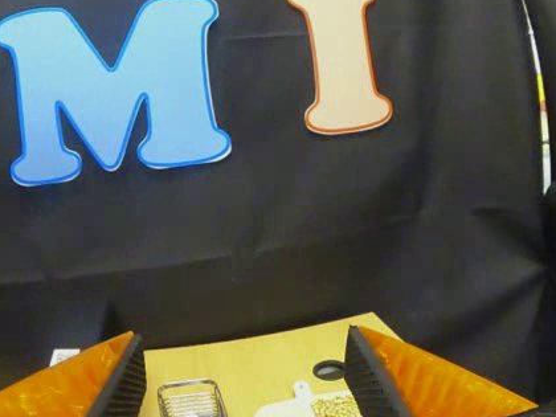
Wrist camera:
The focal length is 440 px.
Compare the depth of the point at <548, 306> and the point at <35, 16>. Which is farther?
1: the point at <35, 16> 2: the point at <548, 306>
2
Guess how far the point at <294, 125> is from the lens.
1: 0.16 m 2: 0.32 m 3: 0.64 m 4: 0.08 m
3
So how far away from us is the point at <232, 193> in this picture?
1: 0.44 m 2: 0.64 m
2
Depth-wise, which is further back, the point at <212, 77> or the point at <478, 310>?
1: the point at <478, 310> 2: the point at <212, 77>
1
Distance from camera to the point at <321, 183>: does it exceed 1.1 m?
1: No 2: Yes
1
